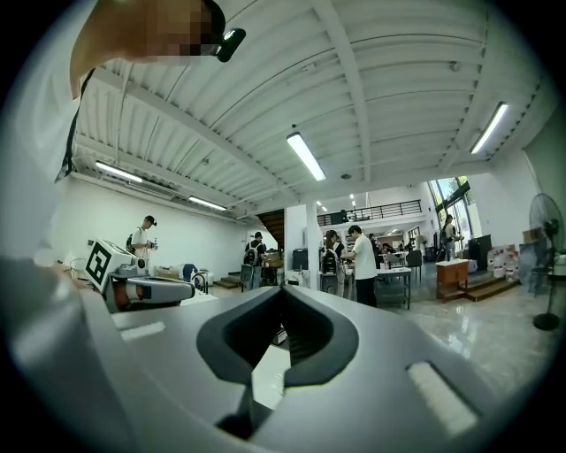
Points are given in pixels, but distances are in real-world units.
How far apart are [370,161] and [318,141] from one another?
1242mm

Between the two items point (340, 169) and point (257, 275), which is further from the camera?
point (257, 275)

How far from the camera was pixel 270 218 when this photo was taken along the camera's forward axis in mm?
5140

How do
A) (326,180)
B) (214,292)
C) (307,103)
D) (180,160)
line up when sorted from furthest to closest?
(214,292) > (326,180) > (180,160) > (307,103)

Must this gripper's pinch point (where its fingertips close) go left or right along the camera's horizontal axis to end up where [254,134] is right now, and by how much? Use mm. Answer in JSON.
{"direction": "left", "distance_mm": 443}

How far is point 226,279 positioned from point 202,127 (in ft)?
17.058

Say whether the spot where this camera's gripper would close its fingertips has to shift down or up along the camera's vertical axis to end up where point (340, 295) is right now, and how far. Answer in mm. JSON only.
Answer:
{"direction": "down", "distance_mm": 1195}

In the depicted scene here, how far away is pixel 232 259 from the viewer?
562.8 centimetres

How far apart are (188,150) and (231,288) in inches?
165.93

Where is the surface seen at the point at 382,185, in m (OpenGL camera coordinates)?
(2.400, 0.927, -2.772)

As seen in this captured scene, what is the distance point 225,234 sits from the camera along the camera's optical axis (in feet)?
17.755

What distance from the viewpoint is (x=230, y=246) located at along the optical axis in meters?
5.587

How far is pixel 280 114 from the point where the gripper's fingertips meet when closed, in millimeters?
2013

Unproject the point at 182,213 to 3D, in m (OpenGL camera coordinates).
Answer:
(-3.559, 0.342, -4.058)

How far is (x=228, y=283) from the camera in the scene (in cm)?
452.3

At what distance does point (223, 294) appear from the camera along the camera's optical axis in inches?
142.31

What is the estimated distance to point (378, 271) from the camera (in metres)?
2.335

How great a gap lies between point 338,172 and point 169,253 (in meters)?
5.536

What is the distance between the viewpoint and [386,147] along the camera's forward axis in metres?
1.840

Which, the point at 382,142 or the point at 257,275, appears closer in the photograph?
the point at 382,142

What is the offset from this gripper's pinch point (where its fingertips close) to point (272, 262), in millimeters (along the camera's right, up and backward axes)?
(-328, -1128, -3856)

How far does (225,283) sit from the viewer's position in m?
4.482

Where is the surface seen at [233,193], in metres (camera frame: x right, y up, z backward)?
(-1.491, 0.899, -3.814)

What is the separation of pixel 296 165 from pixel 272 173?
58.0 cm

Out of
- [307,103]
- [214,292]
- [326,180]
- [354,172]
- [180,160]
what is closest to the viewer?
[307,103]

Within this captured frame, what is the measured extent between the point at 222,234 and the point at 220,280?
188.3 centimetres

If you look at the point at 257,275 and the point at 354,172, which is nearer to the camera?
the point at 354,172
